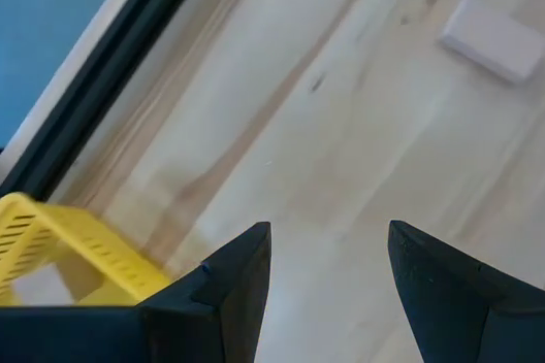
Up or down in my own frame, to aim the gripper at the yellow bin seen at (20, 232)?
down
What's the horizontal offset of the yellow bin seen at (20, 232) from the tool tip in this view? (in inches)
7.0 in to the left
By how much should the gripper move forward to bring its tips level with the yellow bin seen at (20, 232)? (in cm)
7.7 cm
